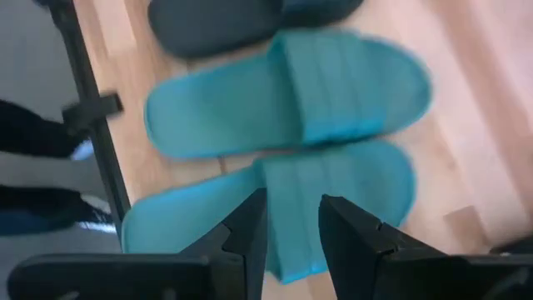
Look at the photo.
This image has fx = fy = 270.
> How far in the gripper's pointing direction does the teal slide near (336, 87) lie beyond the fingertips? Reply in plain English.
Estimated 12.8 cm.
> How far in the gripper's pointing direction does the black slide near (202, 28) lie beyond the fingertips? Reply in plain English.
Estimated 19.2 cm.
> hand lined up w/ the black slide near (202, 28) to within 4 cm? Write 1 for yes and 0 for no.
0
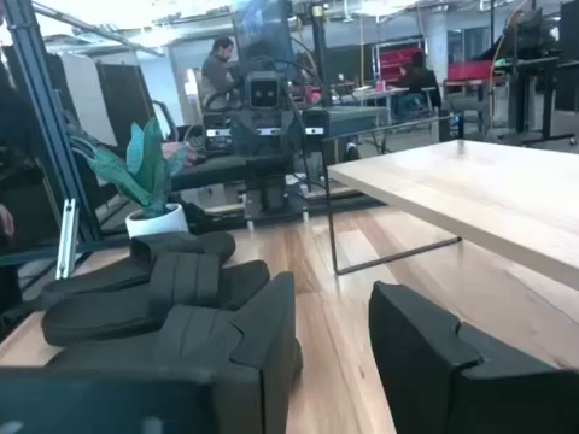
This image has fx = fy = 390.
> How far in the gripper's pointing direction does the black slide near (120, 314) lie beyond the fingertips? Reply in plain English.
Estimated 28.2 cm.
